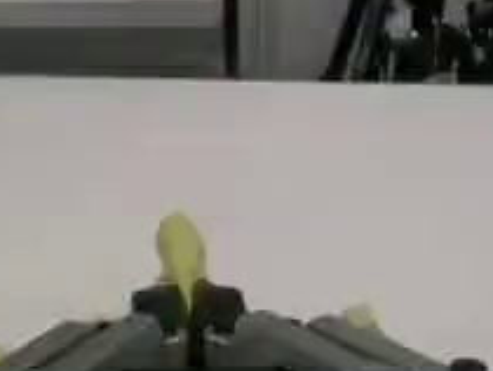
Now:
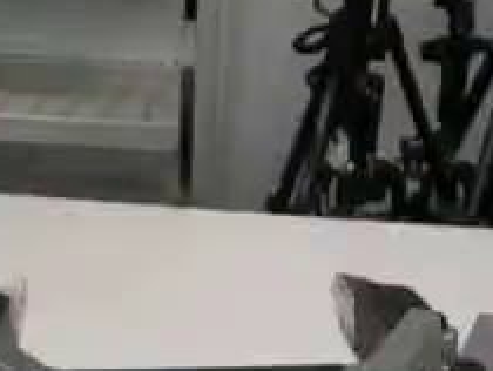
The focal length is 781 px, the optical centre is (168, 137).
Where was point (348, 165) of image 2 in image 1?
[411, 33]
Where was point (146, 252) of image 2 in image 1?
[205, 137]
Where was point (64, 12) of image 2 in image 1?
out of view
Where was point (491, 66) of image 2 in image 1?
out of view
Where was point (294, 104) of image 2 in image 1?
out of view
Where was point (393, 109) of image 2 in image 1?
out of view
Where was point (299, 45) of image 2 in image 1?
out of view
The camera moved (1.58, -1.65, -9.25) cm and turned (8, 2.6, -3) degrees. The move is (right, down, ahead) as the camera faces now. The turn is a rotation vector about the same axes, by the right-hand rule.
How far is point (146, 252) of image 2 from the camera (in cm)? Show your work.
In image 1: (205, 137)
Lens distortion: small
Without the rotation = (205, 137) rotated by (-8, -2.6, 3) degrees = (167, 248)
Shift in x = 167 - 146 = 21 px
Pixels from centre = 167 - 168 = -1 px
Depth = (focal length * move right - pixels from centre * move ahead) / shift = (781 * 1.58 - (-1) * (-9.25)) / 21 = (1233.98 - 9.25) / 21 = 1224.73 / 21 = 58.3 cm
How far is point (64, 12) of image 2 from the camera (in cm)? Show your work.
In image 1: out of view, so can't triangulate
Depth ~ 148.5 cm
